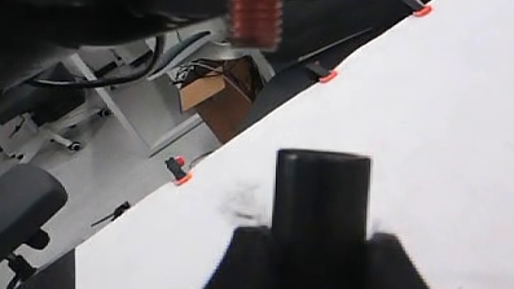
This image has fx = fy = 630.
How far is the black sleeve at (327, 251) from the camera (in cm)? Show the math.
Physical span ~ 1.6 cm
Edge pixels: (272, 248), (364, 253)
Apparent span = sqrt((364 - 272)**2 + (253 - 248)**2) = 92 px
Distance = focal length * physical span / apparent span = 630 * 1.6 / 92 = 11.0 cm
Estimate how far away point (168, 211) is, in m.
0.64
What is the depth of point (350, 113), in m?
0.62
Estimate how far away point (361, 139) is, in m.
0.56
